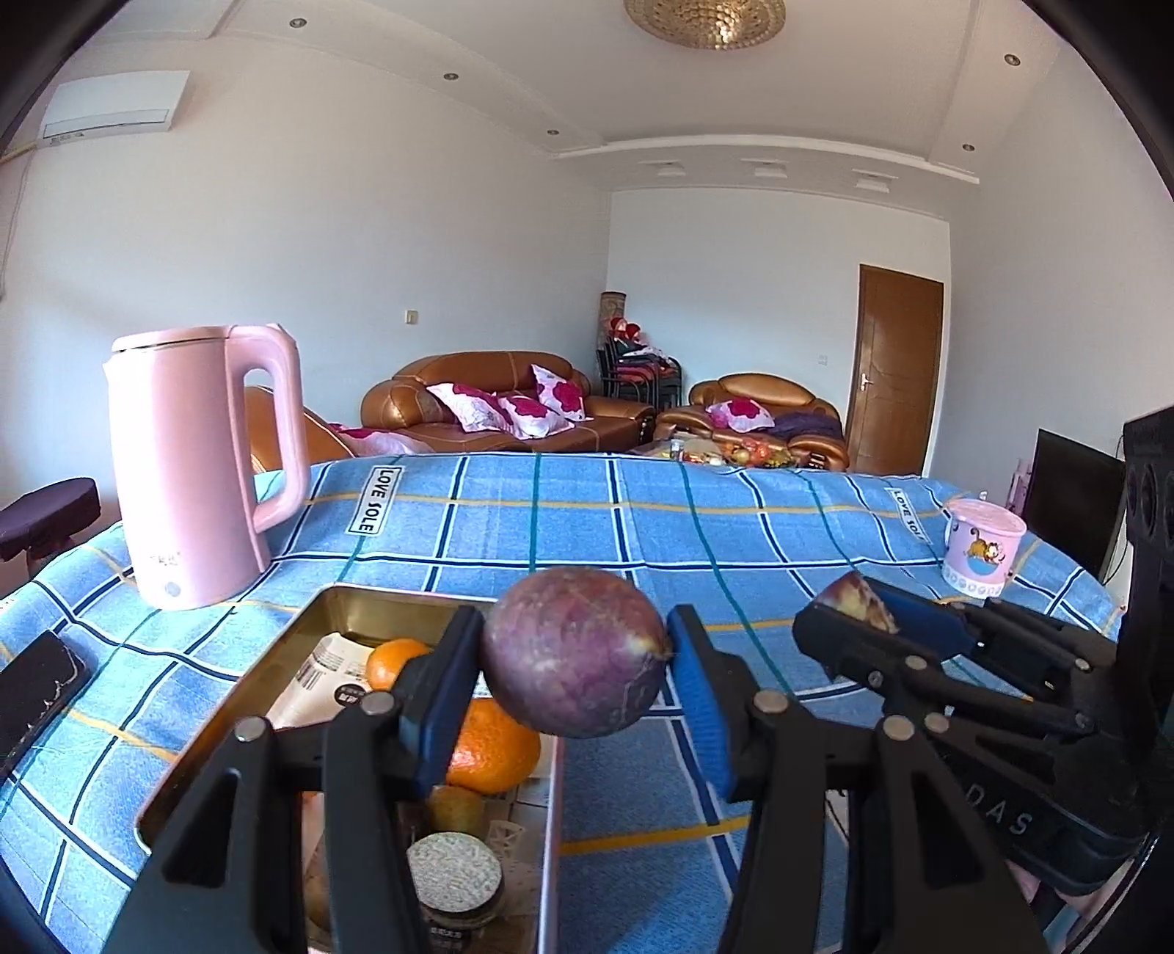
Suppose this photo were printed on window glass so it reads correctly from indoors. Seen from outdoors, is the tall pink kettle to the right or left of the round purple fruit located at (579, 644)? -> right
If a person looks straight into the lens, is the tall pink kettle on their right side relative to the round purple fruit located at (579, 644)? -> yes
